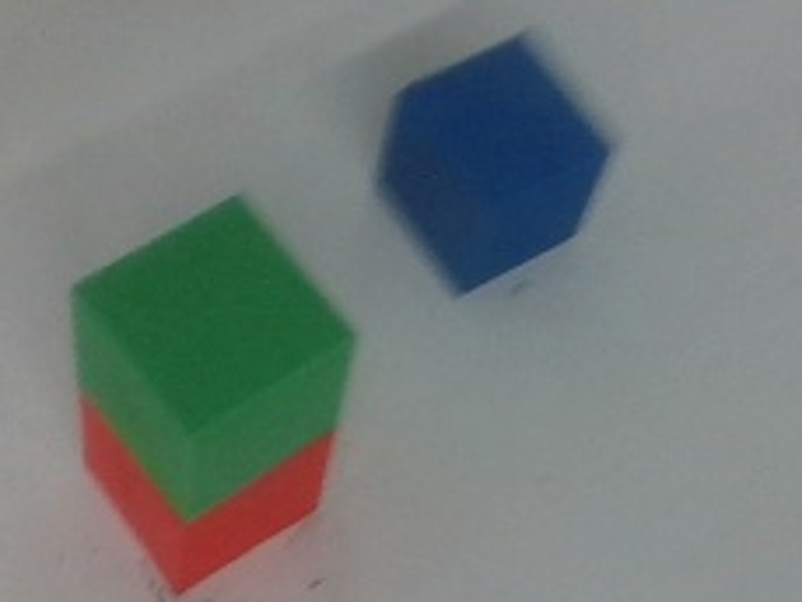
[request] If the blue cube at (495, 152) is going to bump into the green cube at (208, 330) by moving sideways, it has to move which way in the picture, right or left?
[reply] Left.
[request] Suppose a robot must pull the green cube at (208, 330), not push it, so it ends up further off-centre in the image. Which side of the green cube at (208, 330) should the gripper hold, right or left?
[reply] Left.
